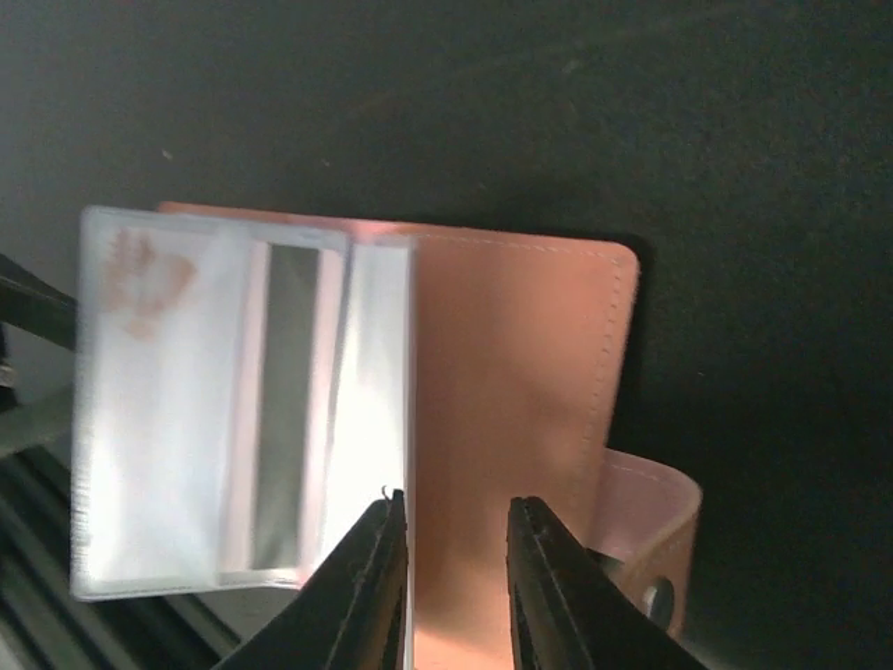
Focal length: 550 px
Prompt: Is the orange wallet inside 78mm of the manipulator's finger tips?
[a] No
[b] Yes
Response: b

